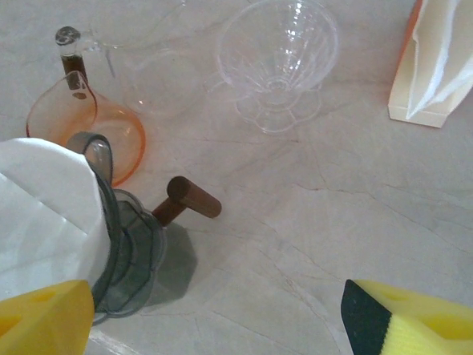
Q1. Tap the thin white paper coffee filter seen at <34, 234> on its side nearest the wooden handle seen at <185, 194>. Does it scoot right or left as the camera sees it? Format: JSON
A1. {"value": "left"}

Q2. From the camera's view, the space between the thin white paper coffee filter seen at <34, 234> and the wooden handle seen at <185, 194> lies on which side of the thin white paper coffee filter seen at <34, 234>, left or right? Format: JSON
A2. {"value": "right"}

